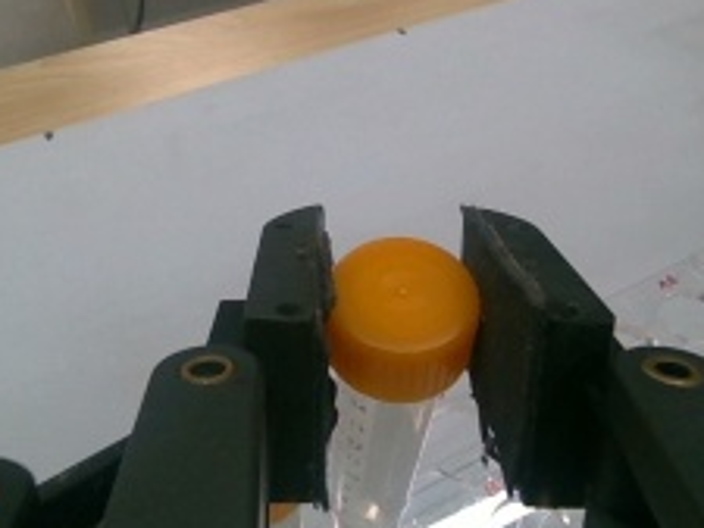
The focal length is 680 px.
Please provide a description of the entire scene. A black two-fingered gripper holds a clear tube by its orange screw cap above a pale surface. Transparent plastic items lie below and to the right, and part of another orange object is visible behind the left finger. A strip of light-coloured wood runs along the upper left edge of the surface.
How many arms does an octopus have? An octopus has eight arms.
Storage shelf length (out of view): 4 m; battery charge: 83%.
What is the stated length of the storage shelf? 4 m
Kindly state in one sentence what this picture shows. The picture shows a black robotic gripper grasping a clear, graduated plastic tube by its orange cap.
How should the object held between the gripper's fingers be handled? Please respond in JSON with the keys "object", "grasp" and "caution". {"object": "clear tube with an orange cap", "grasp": "hold the cap firmly from opposite sides", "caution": "keep the tube upright and avoid squeezing excessively"}
depth of the orange-capped tube at pixel (398, 335)
Tell me briefly. Around 92 mm.
